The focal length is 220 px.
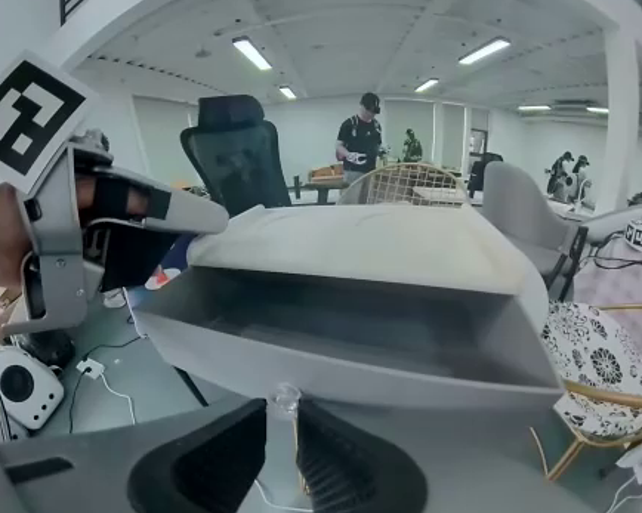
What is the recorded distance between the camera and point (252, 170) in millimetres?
1075

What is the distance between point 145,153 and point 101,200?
12.666 ft

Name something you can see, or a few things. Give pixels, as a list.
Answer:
- small clear knob (283,399)

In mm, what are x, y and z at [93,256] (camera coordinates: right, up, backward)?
(-171, 7, -120)

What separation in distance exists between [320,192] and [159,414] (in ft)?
4.228

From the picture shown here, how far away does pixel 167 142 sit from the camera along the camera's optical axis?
3.150 meters

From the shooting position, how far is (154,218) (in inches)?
4.87

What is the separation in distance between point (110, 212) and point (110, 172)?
0.99 inches

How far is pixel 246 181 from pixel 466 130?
7.292 metres

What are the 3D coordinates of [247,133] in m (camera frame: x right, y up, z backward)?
(-0.351, 0.637, -1.056)

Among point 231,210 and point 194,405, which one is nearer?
point 194,405

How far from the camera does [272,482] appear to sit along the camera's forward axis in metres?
0.475

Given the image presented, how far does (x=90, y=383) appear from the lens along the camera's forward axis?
69.5cm

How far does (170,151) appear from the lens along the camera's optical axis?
10.628 ft

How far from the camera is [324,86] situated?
16.000 feet

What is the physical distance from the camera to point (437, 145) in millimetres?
5930

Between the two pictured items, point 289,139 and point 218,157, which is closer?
point 218,157
